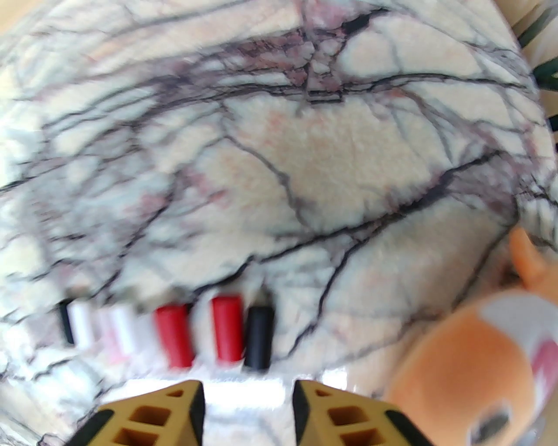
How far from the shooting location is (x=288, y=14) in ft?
0.50

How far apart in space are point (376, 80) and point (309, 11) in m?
0.07

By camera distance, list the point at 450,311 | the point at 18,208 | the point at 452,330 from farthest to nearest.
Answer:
1. the point at 18,208
2. the point at 450,311
3. the point at 452,330

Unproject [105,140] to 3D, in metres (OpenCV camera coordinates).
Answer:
(-0.095, -0.056, 0.168)

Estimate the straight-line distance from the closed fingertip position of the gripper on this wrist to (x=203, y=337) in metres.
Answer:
0.08

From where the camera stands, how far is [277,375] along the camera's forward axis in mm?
157

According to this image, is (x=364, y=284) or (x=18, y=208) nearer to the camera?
(x=364, y=284)

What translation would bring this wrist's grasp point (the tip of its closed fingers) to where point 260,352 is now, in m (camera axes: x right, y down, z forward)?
(0.002, 0.018, 0.056)

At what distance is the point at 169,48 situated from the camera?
16.2 centimetres

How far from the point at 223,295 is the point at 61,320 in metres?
0.12

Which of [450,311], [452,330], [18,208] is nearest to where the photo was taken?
[452,330]

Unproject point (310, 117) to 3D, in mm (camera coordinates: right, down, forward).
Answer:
(33, -60, 153)

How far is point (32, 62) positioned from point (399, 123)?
315 mm

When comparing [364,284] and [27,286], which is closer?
[364,284]

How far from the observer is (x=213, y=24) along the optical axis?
0.16m

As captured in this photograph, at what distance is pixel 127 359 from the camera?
169 mm

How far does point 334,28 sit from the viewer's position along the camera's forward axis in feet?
0.49

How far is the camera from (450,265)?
0.471 feet

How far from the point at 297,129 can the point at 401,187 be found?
66 mm

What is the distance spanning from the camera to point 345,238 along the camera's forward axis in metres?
0.15

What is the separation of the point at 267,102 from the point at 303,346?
0.14 m

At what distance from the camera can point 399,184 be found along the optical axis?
0.483ft

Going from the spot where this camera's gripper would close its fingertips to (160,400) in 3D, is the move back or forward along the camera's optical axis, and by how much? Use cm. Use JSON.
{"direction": "back", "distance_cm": 1.8}

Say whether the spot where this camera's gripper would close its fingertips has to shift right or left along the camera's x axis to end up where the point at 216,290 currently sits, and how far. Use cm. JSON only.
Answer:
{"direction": "left", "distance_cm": 2.1}

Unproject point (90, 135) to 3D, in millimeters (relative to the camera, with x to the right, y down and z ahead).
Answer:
(-109, -62, 170)

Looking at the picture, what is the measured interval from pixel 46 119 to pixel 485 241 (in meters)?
0.33
